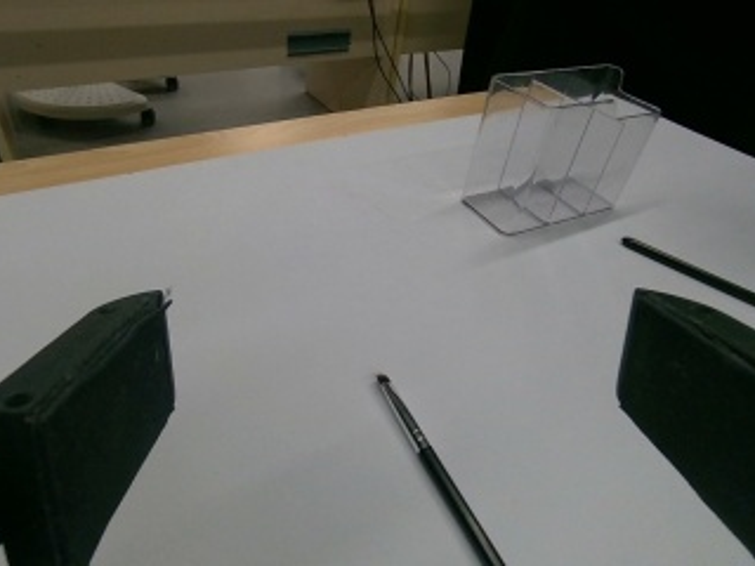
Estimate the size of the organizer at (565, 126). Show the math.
Actual size ≈ 12.9 cm
Opposite edges: (541, 225), (584, 66)
Size in pixels = √((584 − 541)² + (225 − 66)²) = 165 px
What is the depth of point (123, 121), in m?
1.823
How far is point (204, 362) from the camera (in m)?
0.268
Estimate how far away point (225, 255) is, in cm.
33.8
